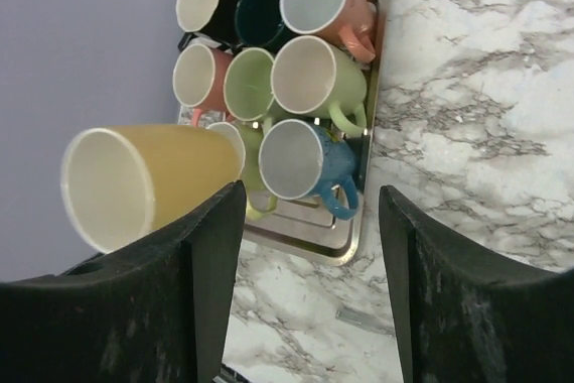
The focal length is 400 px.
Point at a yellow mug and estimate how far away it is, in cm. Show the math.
Position in the image: (128, 171)
Opposite edges: (66, 207), (215, 132)
Span in the image = √((215 − 66)² + (207 − 132)²) = 167 px
True span ≈ 11.5 cm
Depth = focal length × true span ÷ span in the image = 400 × 11.5 ÷ 167 = 27.5 cm
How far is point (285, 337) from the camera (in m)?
0.519
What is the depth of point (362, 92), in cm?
45.3
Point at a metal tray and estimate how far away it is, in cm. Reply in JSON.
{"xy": [300, 229], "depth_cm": 51.9}
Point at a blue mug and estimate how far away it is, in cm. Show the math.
Position in the image: (305, 160)
Opposite edges: (259, 148), (353, 180)
Span in the image = √((353 − 259)² + (180 − 148)²) = 99 px
True span ≈ 11.3 cm
Depth = focal length × true span ÷ span in the image = 400 × 11.3 ÷ 99 = 45.7 cm
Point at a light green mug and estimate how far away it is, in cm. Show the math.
Position in the image: (316, 81)
Opposite edges: (274, 63), (364, 99)
Span in the image = √((364 − 274)² + (99 − 63)²) = 97 px
True span ≈ 10.9 cm
Depth = focal length × true span ÷ span in the image = 400 × 10.9 ÷ 97 = 44.9 cm
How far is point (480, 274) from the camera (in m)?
0.067
